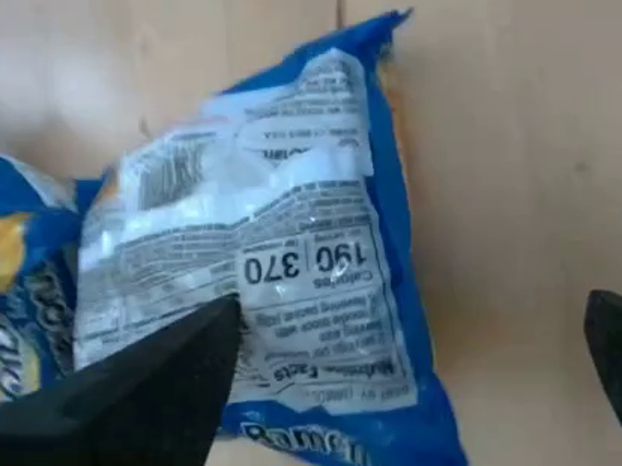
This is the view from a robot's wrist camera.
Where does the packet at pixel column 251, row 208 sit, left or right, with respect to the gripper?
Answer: Left.
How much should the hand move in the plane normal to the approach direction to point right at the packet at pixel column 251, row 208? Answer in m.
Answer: 0.036 metres to the left and 0.024 metres up.
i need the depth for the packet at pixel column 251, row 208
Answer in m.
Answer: Around 0.108 metres.
